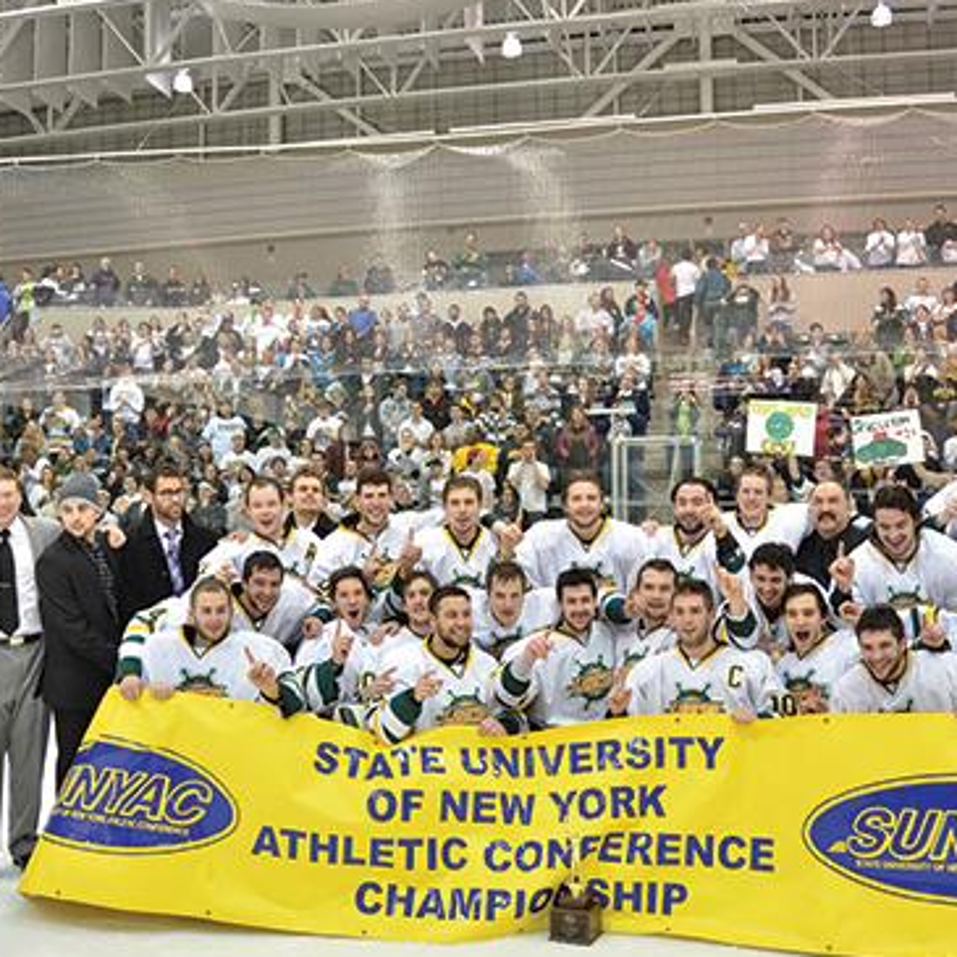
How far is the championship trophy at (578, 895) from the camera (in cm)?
383.0
